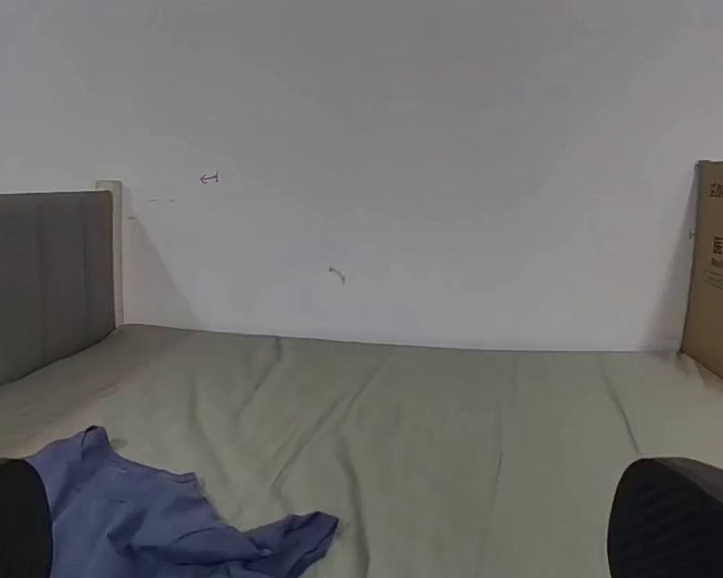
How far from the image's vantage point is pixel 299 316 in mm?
1273

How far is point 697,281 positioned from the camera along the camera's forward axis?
3.741 ft

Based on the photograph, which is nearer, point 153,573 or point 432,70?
point 153,573

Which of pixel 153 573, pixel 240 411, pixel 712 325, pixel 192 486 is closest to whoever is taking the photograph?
pixel 153 573

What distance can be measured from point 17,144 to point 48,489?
1197 millimetres

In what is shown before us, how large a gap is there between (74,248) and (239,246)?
1.350 ft

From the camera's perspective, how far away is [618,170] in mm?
1146

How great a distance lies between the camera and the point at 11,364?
2.708 feet

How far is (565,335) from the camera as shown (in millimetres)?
1232

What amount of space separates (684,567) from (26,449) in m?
0.778

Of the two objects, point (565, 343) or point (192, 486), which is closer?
point (192, 486)

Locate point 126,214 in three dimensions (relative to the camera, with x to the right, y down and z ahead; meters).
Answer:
(-0.637, -0.192, 1.256)

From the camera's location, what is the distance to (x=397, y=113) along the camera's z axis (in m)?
1.162

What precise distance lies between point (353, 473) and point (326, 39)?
0.990 metres

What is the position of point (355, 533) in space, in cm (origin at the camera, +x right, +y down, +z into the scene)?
(-0.4, 27.9, 53.5)

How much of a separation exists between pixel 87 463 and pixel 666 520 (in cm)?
67.5

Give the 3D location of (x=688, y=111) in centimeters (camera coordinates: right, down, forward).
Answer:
(87.2, -43.8, 109.4)

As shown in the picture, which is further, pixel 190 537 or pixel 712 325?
pixel 712 325

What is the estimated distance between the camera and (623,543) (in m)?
0.082

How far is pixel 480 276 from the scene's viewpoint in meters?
1.222

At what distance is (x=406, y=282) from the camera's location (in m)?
1.238

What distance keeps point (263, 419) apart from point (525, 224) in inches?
30.47

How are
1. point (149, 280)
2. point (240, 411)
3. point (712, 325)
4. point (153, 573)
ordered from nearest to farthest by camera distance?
point (153, 573) < point (240, 411) < point (712, 325) < point (149, 280)
